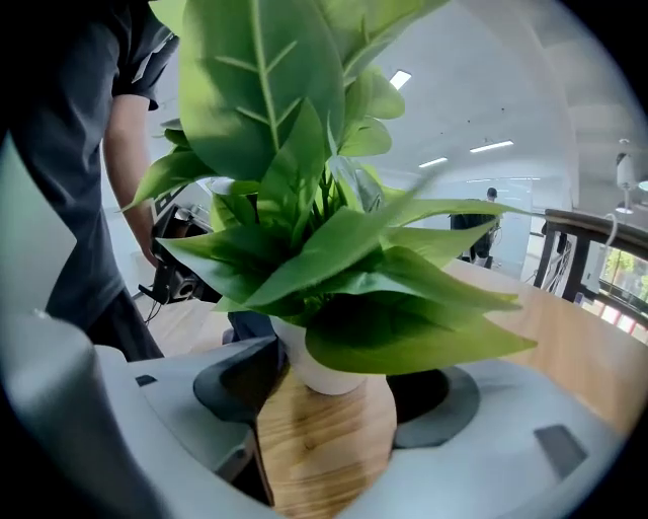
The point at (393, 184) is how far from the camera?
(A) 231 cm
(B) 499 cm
(B) 499 cm
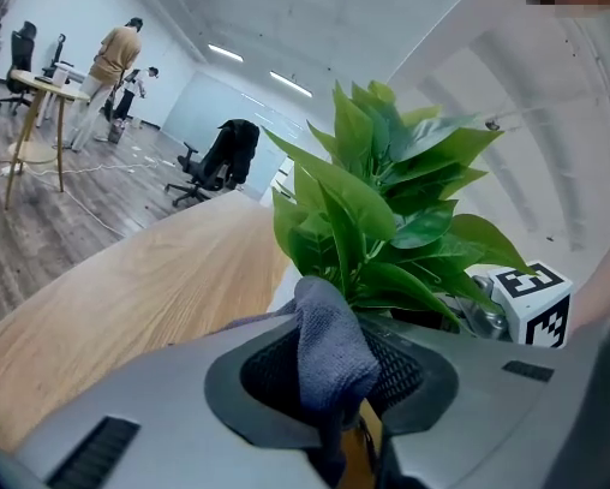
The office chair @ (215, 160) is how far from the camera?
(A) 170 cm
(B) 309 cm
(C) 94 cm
(A) 170 cm
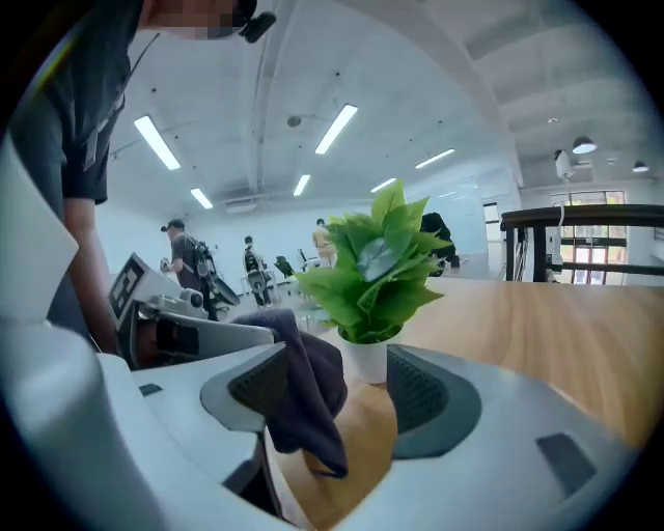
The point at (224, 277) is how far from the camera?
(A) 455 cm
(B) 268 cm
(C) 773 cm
(A) 455 cm
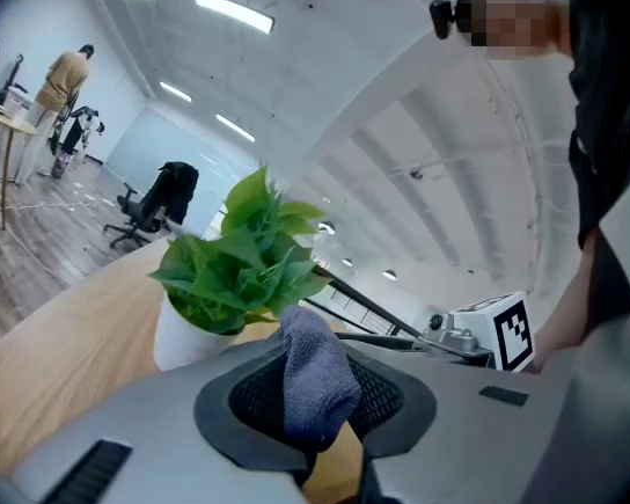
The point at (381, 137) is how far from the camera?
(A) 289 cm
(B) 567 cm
(A) 289 cm
